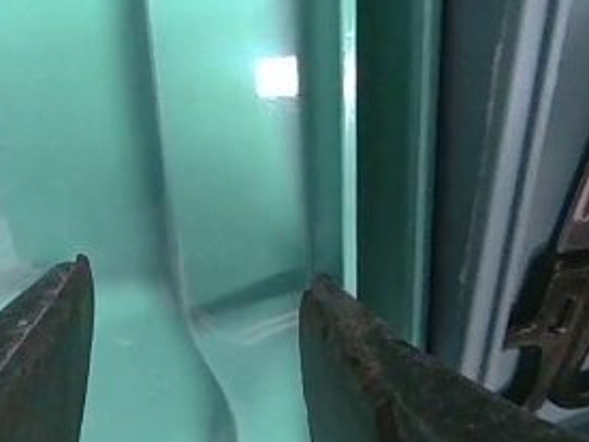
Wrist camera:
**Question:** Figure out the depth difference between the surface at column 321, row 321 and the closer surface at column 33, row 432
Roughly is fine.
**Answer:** 24 millimeters

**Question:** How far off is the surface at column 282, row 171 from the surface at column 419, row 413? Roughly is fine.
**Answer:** 70 millimeters

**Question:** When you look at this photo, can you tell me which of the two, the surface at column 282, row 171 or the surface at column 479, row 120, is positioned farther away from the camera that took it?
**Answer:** the surface at column 282, row 171

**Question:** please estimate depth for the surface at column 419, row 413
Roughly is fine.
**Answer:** 84 millimeters

